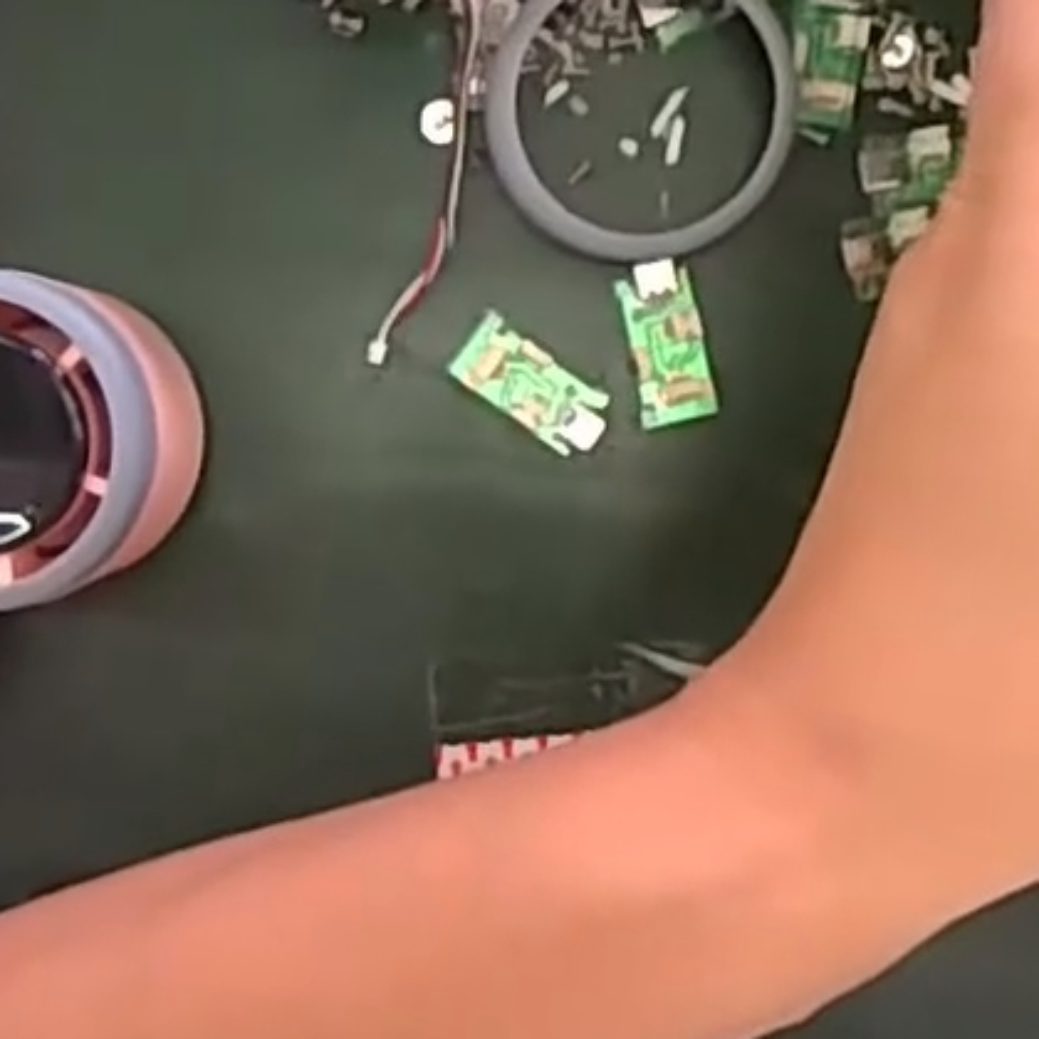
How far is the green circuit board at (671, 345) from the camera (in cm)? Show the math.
Opposite edges: (647, 262), (681, 424)
Real span ≈ 3.3 cm
Apparent span = √((681 − 647)² + (424 − 262)²) = 166 px
Focal length ≈ 1570 px
Distance = focal length × real span / apparent span = 1570 × 3.3 / 166 = 31.2 cm
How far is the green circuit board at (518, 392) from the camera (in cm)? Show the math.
Opposite edges: (467, 338), (600, 438)
Real span ≈ 3.3 cm
Apparent span = √((600 − 467)² + (438 − 338)²) = 166 px
Distance = focal length × real span / apparent span = 1570 × 3.3 / 166 = 31.2 cm
